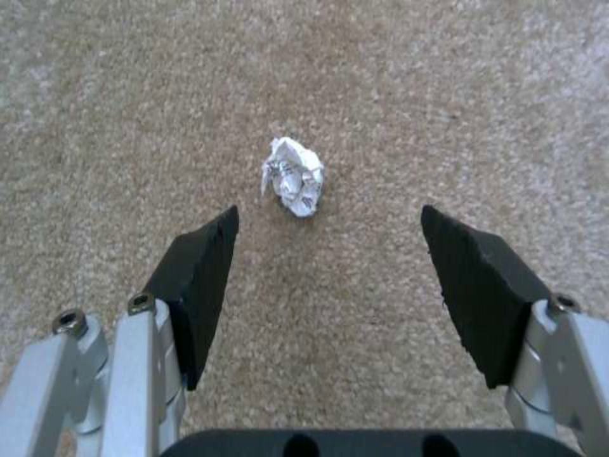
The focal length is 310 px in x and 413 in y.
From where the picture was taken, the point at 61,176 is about 156 millimeters away.
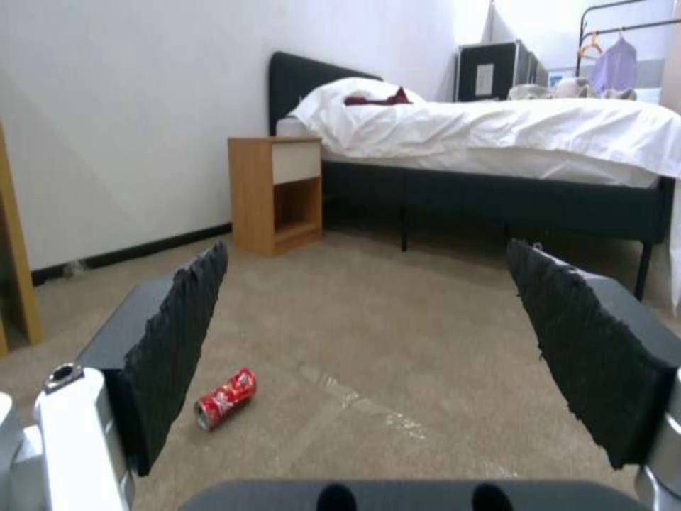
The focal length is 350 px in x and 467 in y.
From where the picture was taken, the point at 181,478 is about 659 millimeters away.
